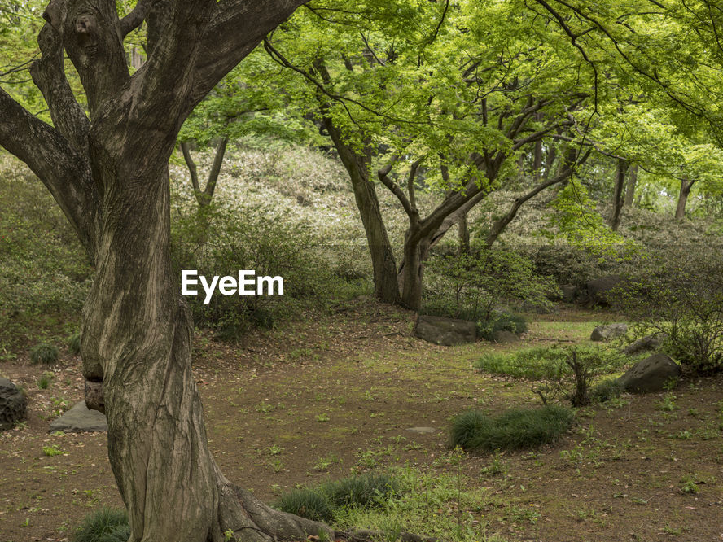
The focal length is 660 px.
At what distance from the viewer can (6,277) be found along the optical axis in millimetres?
10687

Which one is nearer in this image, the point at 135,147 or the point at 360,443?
the point at 135,147

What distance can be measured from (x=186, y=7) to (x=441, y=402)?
267 inches

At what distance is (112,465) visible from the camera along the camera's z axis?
13.3 ft

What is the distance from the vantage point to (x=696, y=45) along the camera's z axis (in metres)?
7.65

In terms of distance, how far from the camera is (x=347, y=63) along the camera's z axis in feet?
49.8

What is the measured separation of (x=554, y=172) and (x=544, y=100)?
54.5 ft

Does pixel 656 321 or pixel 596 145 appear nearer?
pixel 656 321

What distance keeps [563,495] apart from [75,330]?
8.62 metres

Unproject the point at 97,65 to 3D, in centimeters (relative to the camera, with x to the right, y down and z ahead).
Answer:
(-173, -135, 421)

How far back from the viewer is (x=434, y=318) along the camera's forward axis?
46.3 feet

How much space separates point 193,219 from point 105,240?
26.7 feet

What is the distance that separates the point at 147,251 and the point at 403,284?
12.2 m

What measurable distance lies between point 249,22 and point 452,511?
3.90 metres

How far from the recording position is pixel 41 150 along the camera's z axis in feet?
13.8

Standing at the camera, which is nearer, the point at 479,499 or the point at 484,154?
the point at 479,499

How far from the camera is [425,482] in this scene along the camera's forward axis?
5841 millimetres

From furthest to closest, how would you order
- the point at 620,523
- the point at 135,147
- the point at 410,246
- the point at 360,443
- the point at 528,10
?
the point at 410,246 → the point at 528,10 → the point at 360,443 → the point at 620,523 → the point at 135,147

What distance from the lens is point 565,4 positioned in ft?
22.4

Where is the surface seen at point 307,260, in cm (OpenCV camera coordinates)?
(-108, -20, 1296)

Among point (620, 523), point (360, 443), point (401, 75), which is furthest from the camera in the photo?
point (401, 75)

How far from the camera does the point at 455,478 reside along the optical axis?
237 inches

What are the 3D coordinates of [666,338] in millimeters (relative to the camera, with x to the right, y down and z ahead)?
(3787, 853, 8475)
